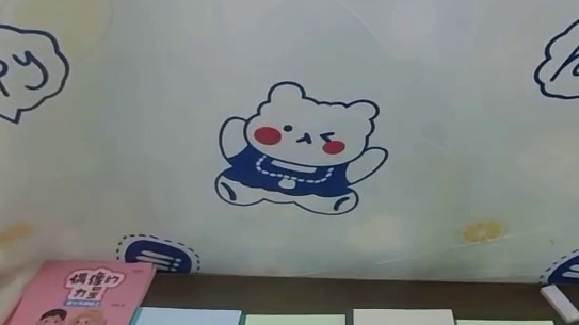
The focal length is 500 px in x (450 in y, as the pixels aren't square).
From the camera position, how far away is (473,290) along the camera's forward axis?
741 mm

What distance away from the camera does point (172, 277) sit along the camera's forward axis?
2.588ft

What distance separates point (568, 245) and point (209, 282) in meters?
0.531

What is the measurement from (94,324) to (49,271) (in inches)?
5.89

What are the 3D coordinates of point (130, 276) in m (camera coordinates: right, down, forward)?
(-0.237, 0.193, 0.783)

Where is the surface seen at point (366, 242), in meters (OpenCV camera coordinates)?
(0.105, 0.122, 0.670)

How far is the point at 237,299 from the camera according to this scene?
29.71 inches

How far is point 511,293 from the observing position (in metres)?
0.719

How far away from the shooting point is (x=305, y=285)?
0.766 meters

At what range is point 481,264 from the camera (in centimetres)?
69.2

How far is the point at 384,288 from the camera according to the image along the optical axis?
0.752m

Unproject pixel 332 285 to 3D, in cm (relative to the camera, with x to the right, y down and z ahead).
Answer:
(6.7, 21.1, 75.6)

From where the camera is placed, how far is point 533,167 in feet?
1.808

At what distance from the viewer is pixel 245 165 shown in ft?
1.945
